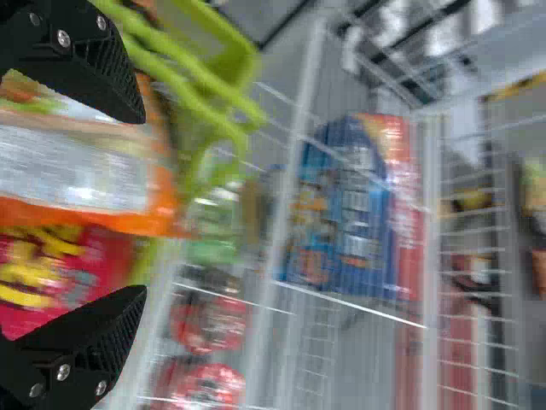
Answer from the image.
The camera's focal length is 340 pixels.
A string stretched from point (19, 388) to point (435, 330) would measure 44.7 centimetres.
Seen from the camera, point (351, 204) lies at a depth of 47.0 centimetres.
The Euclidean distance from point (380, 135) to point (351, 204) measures 11.6 centimetres.
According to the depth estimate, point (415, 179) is 50.0 centimetres from the camera.
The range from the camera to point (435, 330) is 42.4 centimetres.
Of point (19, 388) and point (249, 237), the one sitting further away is point (249, 237).
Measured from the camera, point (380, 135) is 49.6 centimetres away.
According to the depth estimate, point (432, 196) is 49.9 centimetres from the camera.
